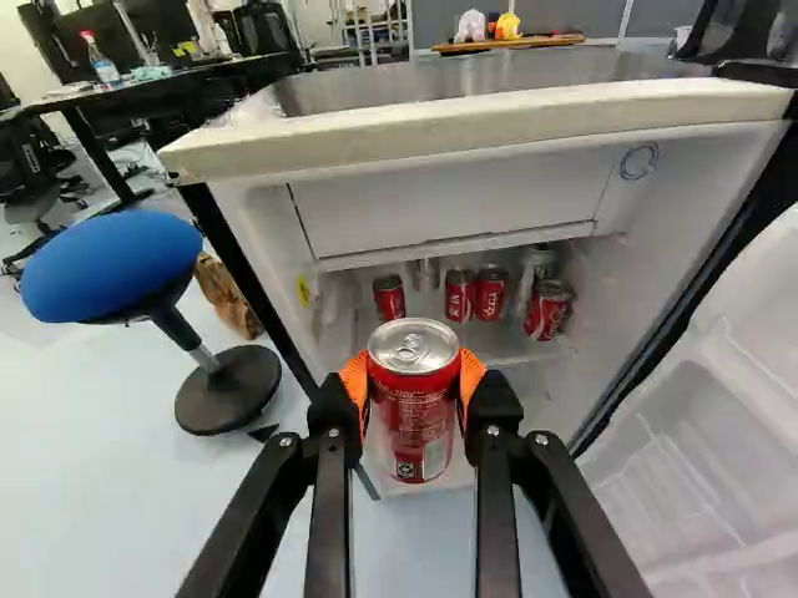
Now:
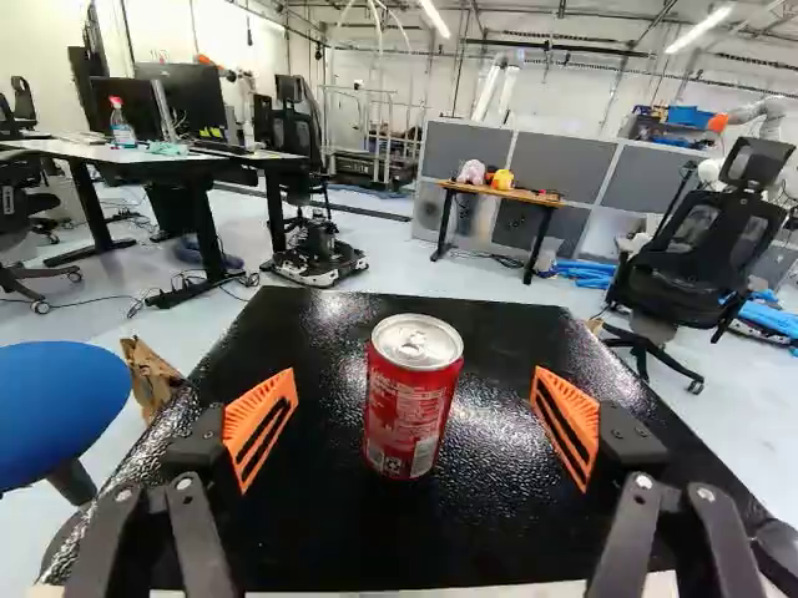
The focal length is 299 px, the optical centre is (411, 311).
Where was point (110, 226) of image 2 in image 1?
[126, 181]
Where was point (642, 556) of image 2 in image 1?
on the gripper
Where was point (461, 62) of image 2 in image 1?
out of view
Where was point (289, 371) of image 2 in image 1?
moved
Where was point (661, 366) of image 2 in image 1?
hidden
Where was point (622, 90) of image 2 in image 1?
out of view
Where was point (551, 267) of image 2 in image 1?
hidden
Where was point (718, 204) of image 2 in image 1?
out of view
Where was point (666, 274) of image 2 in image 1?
hidden
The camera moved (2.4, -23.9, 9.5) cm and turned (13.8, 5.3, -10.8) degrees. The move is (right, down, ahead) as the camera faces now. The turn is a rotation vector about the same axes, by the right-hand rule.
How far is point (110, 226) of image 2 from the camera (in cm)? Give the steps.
Same point in image 1: (126, 181)
Lens distortion: too large to triangulate
Depth by eye ≈ 271.1 cm
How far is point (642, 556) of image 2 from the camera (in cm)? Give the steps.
Same point in image 1: it moves with the camera, so can't triangulate
Depth by eye ≈ 8.3 cm
